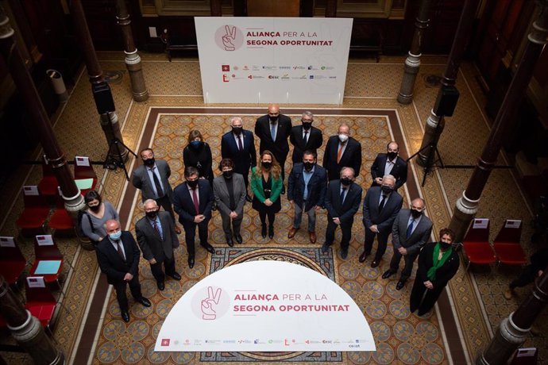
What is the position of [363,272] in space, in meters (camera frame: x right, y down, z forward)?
(1.30, 1.32, 7.00)

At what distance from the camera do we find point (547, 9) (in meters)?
4.99

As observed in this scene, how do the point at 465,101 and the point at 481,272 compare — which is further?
the point at 465,101

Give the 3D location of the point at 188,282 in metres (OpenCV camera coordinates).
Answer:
(-1.22, 1.42, 6.86)

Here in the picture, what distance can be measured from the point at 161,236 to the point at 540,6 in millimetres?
5033

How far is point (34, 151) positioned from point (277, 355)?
6.24 metres

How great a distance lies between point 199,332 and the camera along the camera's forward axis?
5488 mm

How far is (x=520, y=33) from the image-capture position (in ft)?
30.6

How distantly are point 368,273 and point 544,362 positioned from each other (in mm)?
2418

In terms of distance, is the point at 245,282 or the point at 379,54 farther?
the point at 379,54

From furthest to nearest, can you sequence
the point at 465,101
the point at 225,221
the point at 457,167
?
the point at 465,101 → the point at 457,167 → the point at 225,221

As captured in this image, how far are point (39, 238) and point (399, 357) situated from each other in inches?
195

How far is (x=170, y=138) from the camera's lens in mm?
9297

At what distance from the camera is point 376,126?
381 inches

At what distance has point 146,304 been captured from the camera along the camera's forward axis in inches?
257

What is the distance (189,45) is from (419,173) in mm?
6112

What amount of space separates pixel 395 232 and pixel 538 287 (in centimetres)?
180

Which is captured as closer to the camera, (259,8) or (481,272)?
(481,272)

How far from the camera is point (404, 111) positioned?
10.1 metres

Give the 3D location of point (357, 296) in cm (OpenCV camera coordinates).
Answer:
(117, 159, 670)

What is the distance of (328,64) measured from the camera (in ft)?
31.7

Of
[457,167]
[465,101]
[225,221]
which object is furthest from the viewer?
[465,101]

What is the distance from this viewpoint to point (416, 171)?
873 cm
